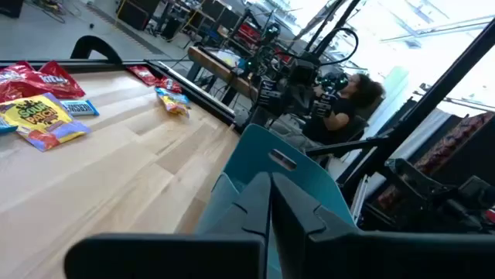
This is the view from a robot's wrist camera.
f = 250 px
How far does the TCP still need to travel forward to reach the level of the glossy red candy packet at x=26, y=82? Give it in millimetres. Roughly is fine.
About 245 mm.

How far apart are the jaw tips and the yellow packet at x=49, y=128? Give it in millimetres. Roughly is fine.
It's 346 mm.

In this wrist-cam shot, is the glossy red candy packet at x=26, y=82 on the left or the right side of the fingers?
It's left for the glossy red candy packet at x=26, y=82.

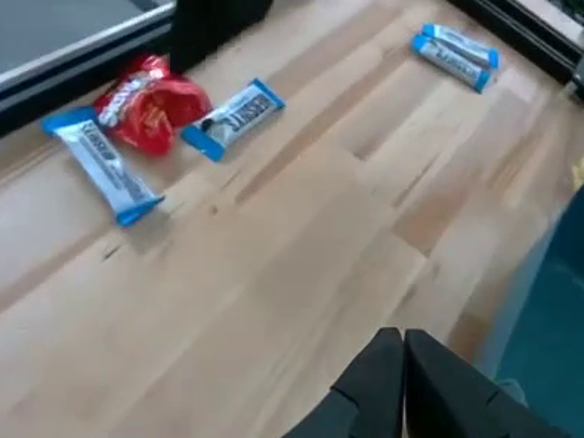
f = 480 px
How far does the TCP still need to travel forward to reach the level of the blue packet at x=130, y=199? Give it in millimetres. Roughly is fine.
About 204 mm.

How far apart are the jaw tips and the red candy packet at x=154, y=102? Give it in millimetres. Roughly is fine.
It's 315 mm.

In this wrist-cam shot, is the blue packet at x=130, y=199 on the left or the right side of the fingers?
It's left for the blue packet at x=130, y=199.

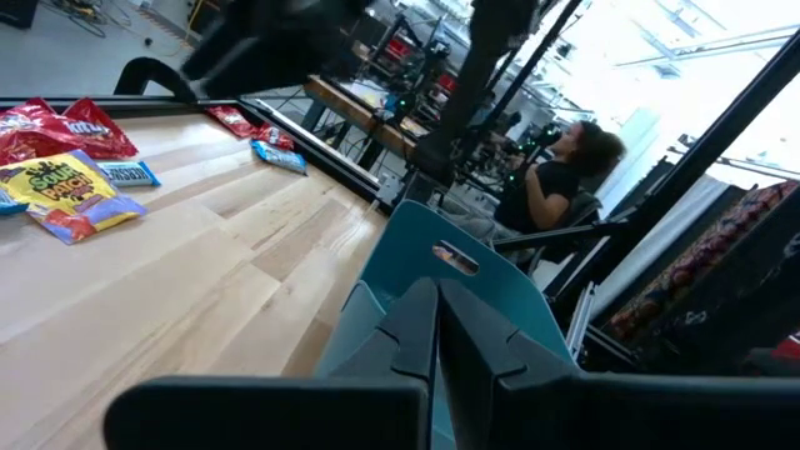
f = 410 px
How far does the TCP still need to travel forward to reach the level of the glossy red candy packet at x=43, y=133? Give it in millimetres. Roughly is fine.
About 245 mm.

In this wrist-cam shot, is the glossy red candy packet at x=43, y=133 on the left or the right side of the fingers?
It's left for the glossy red candy packet at x=43, y=133.

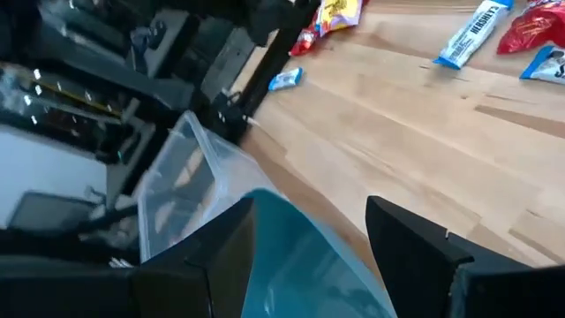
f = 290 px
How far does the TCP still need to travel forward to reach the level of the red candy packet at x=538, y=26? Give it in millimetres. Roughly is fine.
About 200 mm.

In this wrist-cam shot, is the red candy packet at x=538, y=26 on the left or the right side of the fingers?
It's right for the red candy packet at x=538, y=26.

